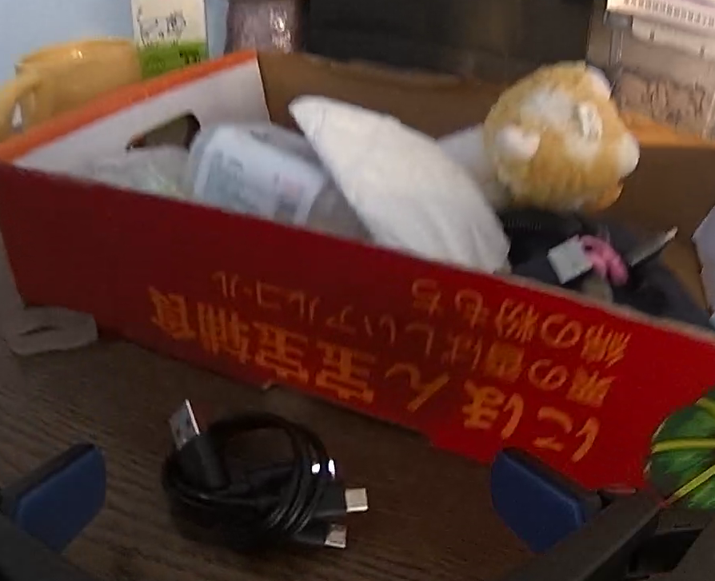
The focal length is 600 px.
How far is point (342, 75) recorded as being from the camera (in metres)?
0.367

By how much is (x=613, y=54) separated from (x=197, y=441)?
1.453 feet

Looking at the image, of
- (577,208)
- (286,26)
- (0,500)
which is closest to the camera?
(0,500)

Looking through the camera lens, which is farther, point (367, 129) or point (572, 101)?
point (367, 129)

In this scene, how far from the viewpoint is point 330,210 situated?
222mm

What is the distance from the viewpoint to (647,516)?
0.079 meters

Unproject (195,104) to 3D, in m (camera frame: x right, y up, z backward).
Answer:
(-0.093, 0.110, -0.327)

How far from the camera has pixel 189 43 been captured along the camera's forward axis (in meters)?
0.533

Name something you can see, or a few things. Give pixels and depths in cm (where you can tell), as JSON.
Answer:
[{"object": "coiled black cable", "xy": [255, 479]}, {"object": "plush toy", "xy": [557, 147], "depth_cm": 20.4}, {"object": "red cardboard box", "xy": [377, 350], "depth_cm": 17.3}]

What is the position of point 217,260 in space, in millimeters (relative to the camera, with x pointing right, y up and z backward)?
(-42, 9, -178)

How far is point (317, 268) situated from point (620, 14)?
15.29 inches

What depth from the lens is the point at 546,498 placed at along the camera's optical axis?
10.3cm

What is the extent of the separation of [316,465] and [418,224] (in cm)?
10.0

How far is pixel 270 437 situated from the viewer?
0.184 metres

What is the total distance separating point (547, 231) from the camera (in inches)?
9.18

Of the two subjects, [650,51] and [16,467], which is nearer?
[16,467]

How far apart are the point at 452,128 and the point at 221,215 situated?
230 millimetres

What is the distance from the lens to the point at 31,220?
0.673 ft
